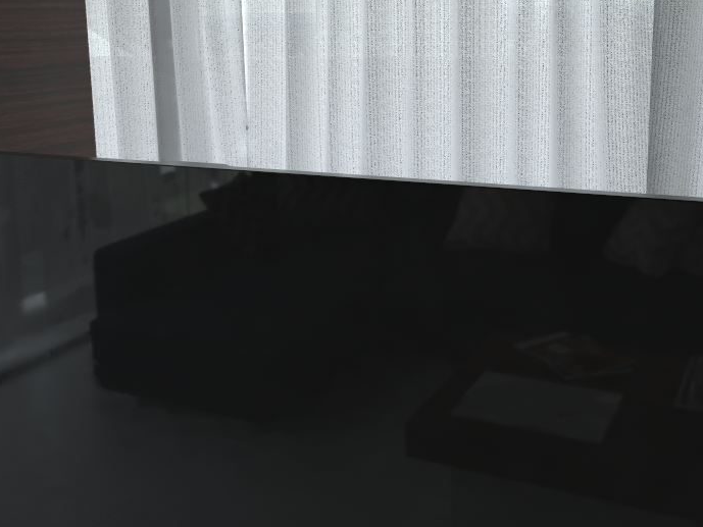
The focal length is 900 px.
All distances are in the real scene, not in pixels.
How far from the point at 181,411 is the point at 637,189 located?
1.39m

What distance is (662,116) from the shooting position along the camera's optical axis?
6.61 feet

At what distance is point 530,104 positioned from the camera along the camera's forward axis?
85.6 inches

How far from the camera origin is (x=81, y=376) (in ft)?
3.78

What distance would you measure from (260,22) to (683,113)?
113 centimetres

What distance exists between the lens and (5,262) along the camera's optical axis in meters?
1.16

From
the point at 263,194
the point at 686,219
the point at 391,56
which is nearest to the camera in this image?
the point at 686,219

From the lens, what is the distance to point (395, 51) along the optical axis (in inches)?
90.8

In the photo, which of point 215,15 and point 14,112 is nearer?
point 14,112

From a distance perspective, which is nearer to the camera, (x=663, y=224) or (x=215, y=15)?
(x=663, y=224)

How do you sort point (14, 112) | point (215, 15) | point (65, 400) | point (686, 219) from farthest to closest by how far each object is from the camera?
point (215, 15), point (14, 112), point (65, 400), point (686, 219)

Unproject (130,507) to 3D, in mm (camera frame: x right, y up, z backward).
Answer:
(-282, -308, -1170)

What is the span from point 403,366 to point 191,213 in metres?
0.29

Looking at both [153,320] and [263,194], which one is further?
[153,320]

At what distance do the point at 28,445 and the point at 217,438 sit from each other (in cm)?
32

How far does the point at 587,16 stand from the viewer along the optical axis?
6.85 ft

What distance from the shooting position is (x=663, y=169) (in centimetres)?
205

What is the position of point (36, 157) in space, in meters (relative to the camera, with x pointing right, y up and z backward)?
(-0.39, 0.13, -1.10)

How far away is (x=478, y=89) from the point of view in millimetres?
2201

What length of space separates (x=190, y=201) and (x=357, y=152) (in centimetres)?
148

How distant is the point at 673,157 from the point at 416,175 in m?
0.63

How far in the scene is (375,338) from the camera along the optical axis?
94cm

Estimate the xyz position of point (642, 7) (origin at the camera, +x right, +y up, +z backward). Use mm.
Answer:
(653, 575, -2003)
